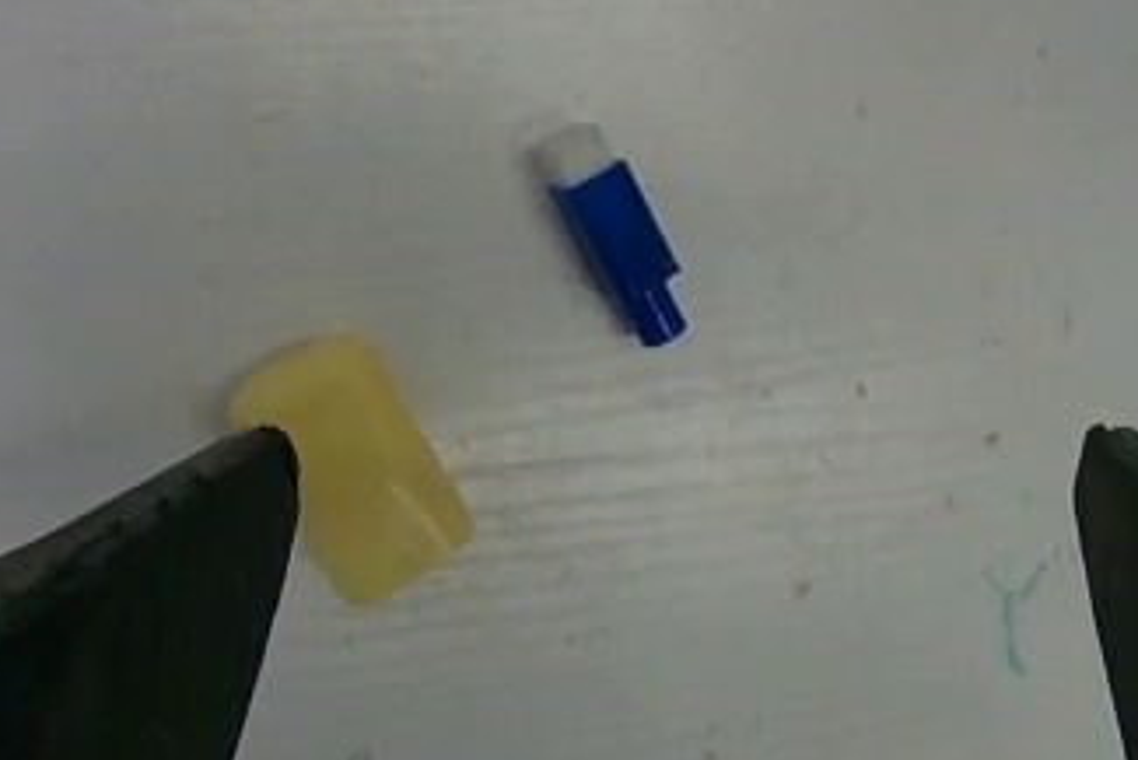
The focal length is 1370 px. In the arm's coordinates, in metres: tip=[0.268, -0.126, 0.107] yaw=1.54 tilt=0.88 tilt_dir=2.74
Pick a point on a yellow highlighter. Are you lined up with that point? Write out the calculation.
Yellow highlighter: pixel (386, 520)
Where the gripper would land if lowered straight down: (494, 333)
Error right in the picture ≈ -0.020 m
Error up in the picture ≈ -0.027 m
Picture right, in the arm's axes = (cos(yaw), sin(yaw)) = (cos(1.54), sin(1.54)) = (0.031, 1.000)
Picture up, in the arm's axes = (-sin(yaw), cos(yaw)) = (-1.000, 0.031)
Move = error right × picture right + error up × picture up = -0.020 × (0.031, 1.000) + (-0.027) × (-1.000, 0.031) = (0.026, -0.021) m
New position = tip + move = (0.268, -0.126) + (0.026, -0.021) = (0.294, -0.147) m
Length of the move = √(0.026² + (-0.021)²) = 0.033 m
Lined up (within 0.02 m)? 0.033 ≥ 0.02, so no
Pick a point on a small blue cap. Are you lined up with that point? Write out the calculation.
Small blue cap: pixel (611, 222)
Where the gripper would land if lowered straight down: (494, 333)
Error right in the picture ≈ 0.017 m
Error up in the picture ≈ 0.020 m
Picture right, in the arm's axes = (cos(yaw), sin(yaw)) = (cos(1.54), sin(1.54)) = (0.031, 1.000)
Picture up, in the arm's axes = (-sin(yaw), cos(yaw)) = (-1.000, 0.031)
Move = error right × picture right + error up × picture up = 0.017 × (0.031, 1.000) + 0.020 × (-1.000, 0.031) = (-0.019, 0.018) m
New position = tip + move = (0.268, -0.126) + (-0.019, 0.018) = (0.249, -0.108) m
Length of the move = √((-0.019)² + 0.018²) = 0.026 m
Lined up (within 0.02 m)? 0.026 ≥ 0.02, so no
